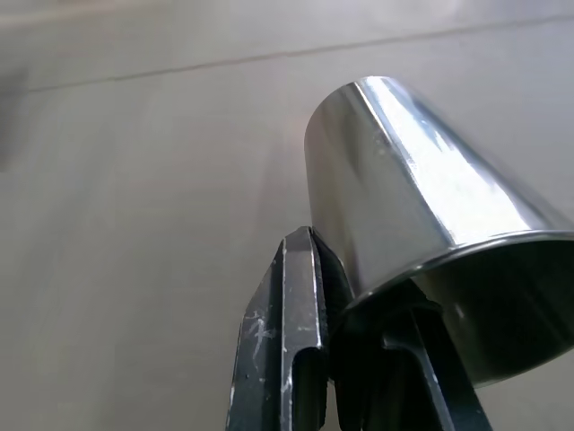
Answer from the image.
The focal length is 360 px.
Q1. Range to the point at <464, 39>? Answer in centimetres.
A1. The point at <464, 39> is at a depth of 19.1 centimetres.

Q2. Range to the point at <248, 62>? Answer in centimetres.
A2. The point at <248, 62> is at a depth of 22.1 centimetres.

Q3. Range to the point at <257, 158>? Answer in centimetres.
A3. The point at <257, 158> is at a depth of 16.8 centimetres.

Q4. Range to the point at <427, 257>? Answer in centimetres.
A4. The point at <427, 257> is at a depth of 6.0 centimetres.

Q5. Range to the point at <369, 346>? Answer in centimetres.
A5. The point at <369, 346> is at a depth of 6.0 centimetres.

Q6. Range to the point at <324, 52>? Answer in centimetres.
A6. The point at <324, 52> is at a depth of 21.1 centimetres.

